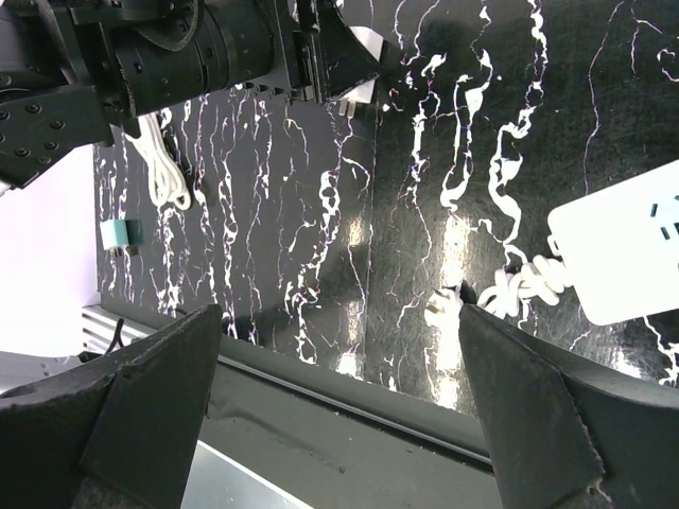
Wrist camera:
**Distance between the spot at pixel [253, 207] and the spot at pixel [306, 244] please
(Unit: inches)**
Around 3.6 inches, point to point.

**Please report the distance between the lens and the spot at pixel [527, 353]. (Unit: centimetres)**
9.5 centimetres or so.

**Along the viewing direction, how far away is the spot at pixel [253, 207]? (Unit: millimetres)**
The spot at pixel [253, 207] sits about 484 millimetres away.

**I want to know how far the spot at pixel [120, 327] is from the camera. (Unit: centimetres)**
Close to 69.9 centimetres.

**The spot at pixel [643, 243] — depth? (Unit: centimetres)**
23.8 centimetres, roughly.

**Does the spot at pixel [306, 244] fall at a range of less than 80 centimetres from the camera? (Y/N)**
Y

